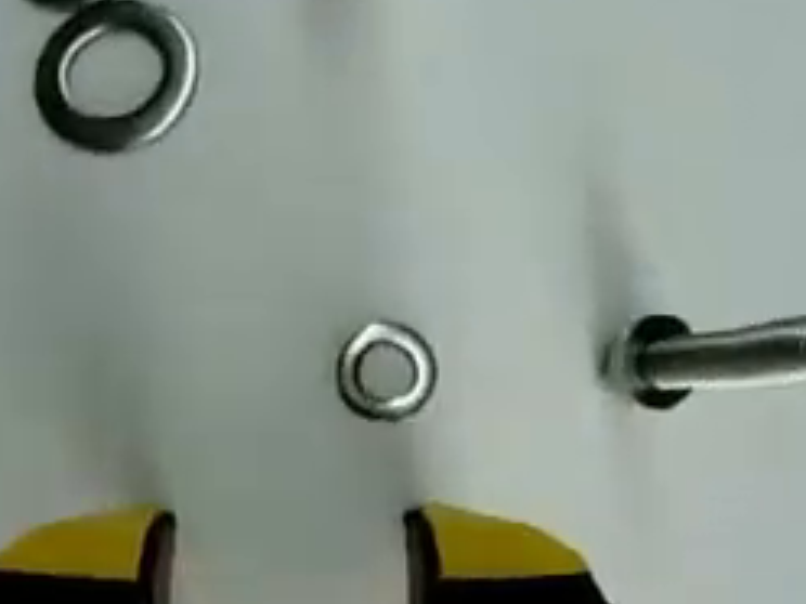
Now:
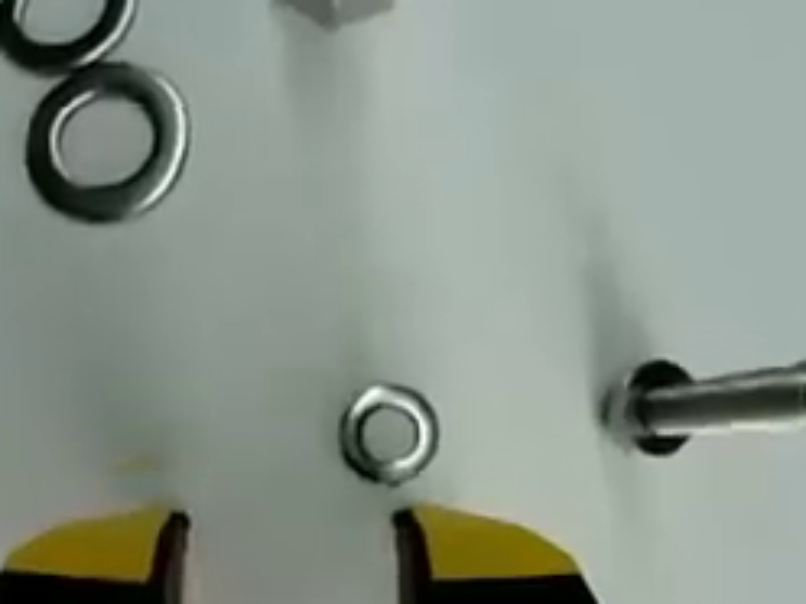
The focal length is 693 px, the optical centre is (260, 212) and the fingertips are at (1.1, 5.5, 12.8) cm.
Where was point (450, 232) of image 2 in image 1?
[454, 175]
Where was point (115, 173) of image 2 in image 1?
[123, 105]
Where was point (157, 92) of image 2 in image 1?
[167, 29]
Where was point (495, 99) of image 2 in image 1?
[503, 48]
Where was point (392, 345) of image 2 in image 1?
[393, 284]
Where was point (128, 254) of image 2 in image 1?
[134, 184]
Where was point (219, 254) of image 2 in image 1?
[225, 187]
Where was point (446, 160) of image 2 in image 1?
[453, 105]
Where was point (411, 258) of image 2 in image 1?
[415, 198]
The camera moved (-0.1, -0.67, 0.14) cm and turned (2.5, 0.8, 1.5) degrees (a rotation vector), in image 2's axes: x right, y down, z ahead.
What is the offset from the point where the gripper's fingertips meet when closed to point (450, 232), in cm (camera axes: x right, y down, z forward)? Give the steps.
Match in image 1: (454, 175)
Lens distortion: small
With the camera's turn undone = (454, 175) rotated by (-2.5, -0.8, -1.5) degrees = (443, 200)
Disparity in y = 200 - 232 = -32 px
Pixels from centre = 200 - 212 = -12 px
Depth = (focal length * move down - pixels from centre * move ahead) / disparity = (693 * (-0.67) - (-12) * 0.14) / (-32) = (-464.31 - (-1.68)) / (-32) = -462.63 / (-32) = 14.5 cm
Right of the camera = (x - centre x) * depth / focal length = (450 - 260) * 14.5 / 693 = 4.0 cm
Down from the camera = (y - centre y) * depth / focal length = (232 - 212) * 14.5 / 693 = 0.4 cm
From the fingertips = (right, down, depth) - fingertips = (4.0, 0.4, 14.5) - (1.1, 5.5, 12.8) = (2.9, -5.1, 1.7) cm
Between the fingers? no
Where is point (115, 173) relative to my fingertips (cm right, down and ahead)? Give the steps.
Match in image 1: (123, 105)
Lens distortion: small
With the camera's turn undone = (123, 105) rotated by (-2.5, -0.8, -1.5) degrees = (111, 139)
Disparity in y = 139 - 173 = -34 px
Pixels from centre = 139 - 212 = -73 px
Depth = (focal length * move down - pixels from centre * move ahead) / disparity = (693 * (-0.67) - (-73) * 0.14) / (-34) = (-464.31 - (-10.22)) / (-34) = -454.09 / (-34) = 13.4 cm
Right of the camera = (x - centre x) * depth / focal length = (115 - 260) * 13.4 / 693 = -2.8 cm
Down from the camera = (y - centre y) * depth / focal length = (173 - 212) * 13.4 / 693 = -0.8 cm
From the fingertips = (right, down, depth) - fingertips = (-2.8, -0.8, 13.4) - (1.1, 5.5, 12.8) = (-3.9, -6.3, 0.6) cm
Between the fingers? no
